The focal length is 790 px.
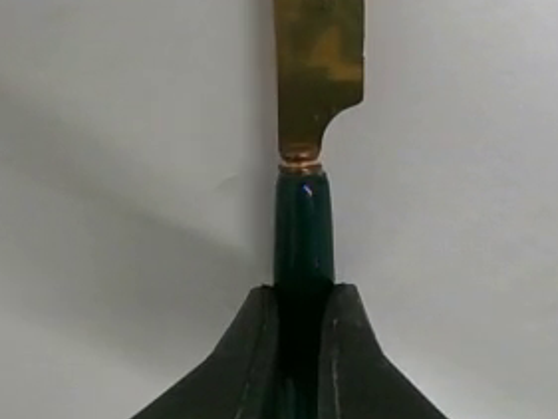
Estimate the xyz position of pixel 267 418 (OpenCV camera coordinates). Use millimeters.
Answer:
(-1, 23, 86)

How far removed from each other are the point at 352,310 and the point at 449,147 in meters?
0.04

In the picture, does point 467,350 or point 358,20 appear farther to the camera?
point 467,350

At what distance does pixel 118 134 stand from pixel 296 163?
35 millimetres

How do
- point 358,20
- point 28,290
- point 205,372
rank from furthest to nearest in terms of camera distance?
point 28,290 → point 358,20 → point 205,372

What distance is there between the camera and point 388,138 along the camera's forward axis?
15.2cm

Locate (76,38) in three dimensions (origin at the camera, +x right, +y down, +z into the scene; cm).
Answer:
(-3.7, -3.1, 14.7)

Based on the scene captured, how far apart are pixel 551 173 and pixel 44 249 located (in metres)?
0.10

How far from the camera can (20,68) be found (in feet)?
0.49

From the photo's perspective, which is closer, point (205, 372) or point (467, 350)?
point (205, 372)

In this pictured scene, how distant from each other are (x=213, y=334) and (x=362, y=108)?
0.06 meters

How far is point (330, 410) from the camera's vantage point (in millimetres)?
90

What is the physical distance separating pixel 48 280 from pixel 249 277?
40 millimetres

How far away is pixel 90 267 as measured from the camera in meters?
0.16

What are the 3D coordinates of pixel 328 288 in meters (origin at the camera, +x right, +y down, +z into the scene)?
(0.010, 0.015, 0.151)

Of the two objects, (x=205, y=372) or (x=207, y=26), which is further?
(x=207, y=26)

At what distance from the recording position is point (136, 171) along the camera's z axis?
0.15 metres

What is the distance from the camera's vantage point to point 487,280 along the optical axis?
0.528 ft

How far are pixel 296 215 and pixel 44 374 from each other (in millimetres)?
64

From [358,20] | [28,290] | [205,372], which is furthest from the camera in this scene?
[28,290]

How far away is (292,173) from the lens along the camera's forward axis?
14.9cm

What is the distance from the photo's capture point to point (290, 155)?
0.15m

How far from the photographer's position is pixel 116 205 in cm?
15.6
